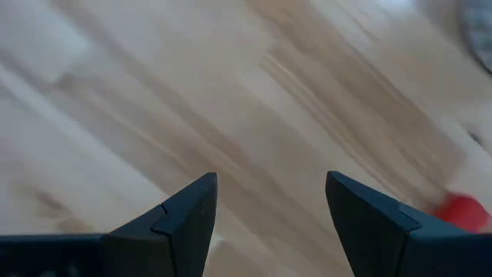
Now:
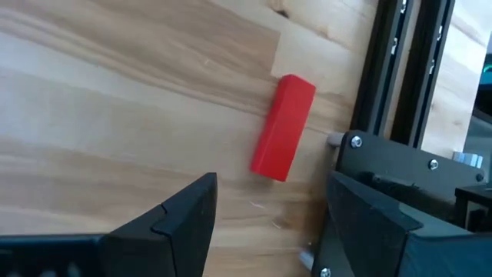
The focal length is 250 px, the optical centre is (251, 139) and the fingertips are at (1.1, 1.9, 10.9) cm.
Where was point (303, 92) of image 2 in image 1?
[478, 216]
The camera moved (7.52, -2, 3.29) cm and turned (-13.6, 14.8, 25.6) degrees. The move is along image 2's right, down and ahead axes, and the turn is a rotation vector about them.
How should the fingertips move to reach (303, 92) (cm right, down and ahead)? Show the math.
Match in image 1: (478, 216)
Lens distortion: small
Corrected for the turn = (478, 216) rotated by (13.6, -14.8, -25.6) degrees = (379, 74)
Parallax in x = 379 - 303 = 76 px
Pixels from centre = 379 - 251 = 128 px
Depth = (focal length · move right - pixels from centre · move ahead) / parallax = (250 · 7.52 - 128 · 3.29) / 76 = (1880 - 421.12) / 76 = 1458.88 / 76 = 19.2 cm
Right of the camera = (x - centre x) · depth / focal length = (303 - 251) · 19.2 / 250 = 4.0 cm
Down from the camera = (y - centre y) · depth / focal length = (92 - 139) · 19.2 / 250 = -3.6 cm
From the fingertips = (right, down, depth) - fingertips = (4.0, -3.6, 19.2) - (1.1, 1.9, 10.9) = (2.9, -5.5, 8.3) cm
Is that point where the fingertips would close? no
